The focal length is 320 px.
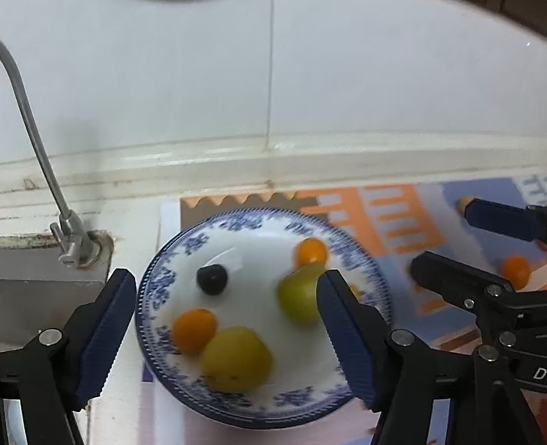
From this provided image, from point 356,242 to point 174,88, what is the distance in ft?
0.80

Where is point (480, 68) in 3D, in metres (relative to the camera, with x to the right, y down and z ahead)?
(0.307, -0.204, 0.348)

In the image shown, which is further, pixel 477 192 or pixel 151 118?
pixel 477 192

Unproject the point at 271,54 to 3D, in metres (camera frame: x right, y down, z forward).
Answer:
(0.002, -0.169, 0.295)

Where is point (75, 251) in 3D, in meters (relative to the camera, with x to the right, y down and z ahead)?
(-0.192, 0.032, 0.270)

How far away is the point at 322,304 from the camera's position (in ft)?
0.38

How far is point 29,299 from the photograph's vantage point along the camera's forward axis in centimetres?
26.2

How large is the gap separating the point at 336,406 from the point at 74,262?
266 millimetres

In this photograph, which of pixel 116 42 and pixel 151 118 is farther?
pixel 151 118

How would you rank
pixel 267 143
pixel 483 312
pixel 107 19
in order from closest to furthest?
1. pixel 483 312
2. pixel 107 19
3. pixel 267 143

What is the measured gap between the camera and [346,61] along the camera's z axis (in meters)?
0.31

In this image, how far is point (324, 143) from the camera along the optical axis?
387 millimetres

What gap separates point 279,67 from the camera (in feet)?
1.01

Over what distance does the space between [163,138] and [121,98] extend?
6.7 centimetres

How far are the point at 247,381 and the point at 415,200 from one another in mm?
310

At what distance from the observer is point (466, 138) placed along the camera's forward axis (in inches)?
16.88

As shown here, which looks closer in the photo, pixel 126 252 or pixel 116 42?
pixel 116 42

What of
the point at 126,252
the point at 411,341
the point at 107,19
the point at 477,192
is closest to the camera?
the point at 411,341

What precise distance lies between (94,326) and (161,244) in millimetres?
245

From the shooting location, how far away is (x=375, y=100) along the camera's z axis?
359 mm

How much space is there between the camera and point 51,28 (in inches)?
8.37

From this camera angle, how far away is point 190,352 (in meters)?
0.23

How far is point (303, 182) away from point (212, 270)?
0.18 meters
